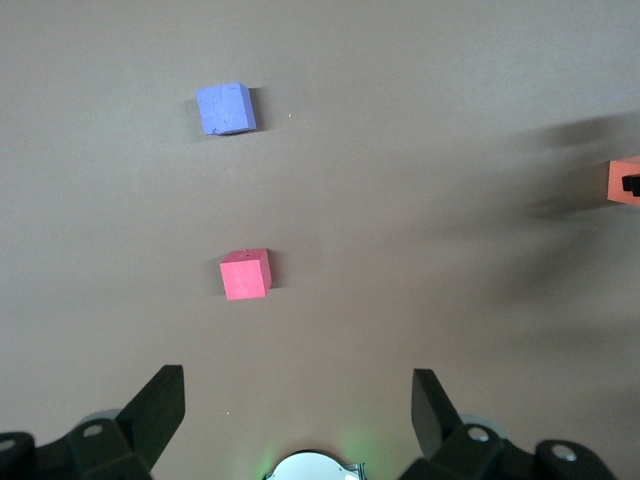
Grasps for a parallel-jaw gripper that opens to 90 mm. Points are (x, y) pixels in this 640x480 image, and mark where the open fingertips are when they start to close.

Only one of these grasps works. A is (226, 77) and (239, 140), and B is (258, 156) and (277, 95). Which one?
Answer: A

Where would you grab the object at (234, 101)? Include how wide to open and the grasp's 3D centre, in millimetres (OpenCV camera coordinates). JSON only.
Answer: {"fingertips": [[205, 85], [248, 137]], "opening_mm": 89, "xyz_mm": [-134, -186, 541]}

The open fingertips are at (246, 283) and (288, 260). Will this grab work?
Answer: No

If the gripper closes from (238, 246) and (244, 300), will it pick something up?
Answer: Yes

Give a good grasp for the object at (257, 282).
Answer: [[244, 245], [251, 299]]

